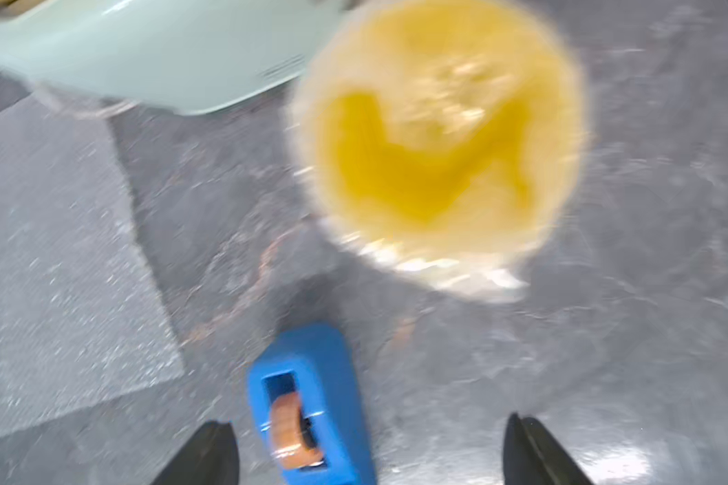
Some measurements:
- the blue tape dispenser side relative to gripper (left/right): left
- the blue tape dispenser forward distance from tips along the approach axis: 5 in
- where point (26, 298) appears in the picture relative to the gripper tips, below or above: above
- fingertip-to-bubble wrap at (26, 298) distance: 18 in
